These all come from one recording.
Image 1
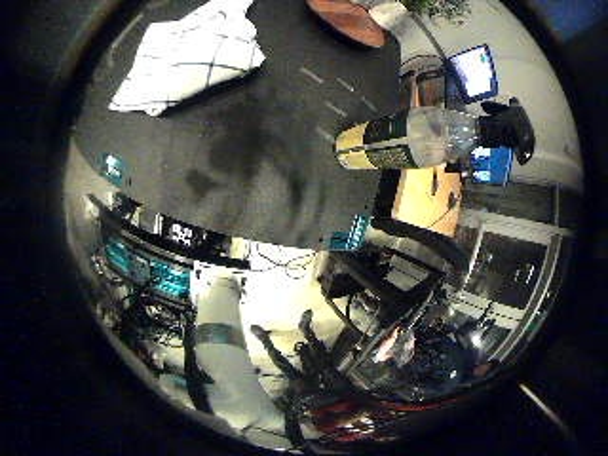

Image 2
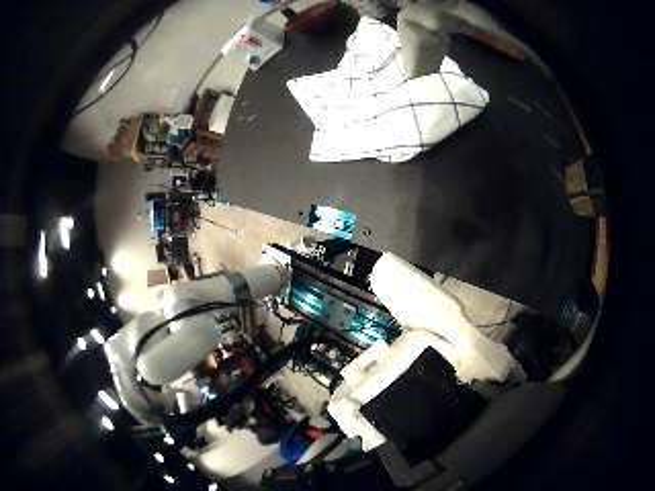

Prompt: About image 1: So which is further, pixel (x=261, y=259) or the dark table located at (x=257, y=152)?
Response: Looks like pixel (x=261, y=259).

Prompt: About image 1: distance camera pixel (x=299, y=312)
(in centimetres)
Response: Around 129.3 cm.

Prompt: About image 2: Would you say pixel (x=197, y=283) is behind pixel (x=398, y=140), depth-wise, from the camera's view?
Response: Yes

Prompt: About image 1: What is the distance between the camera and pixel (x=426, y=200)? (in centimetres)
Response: 53.2 cm or so.

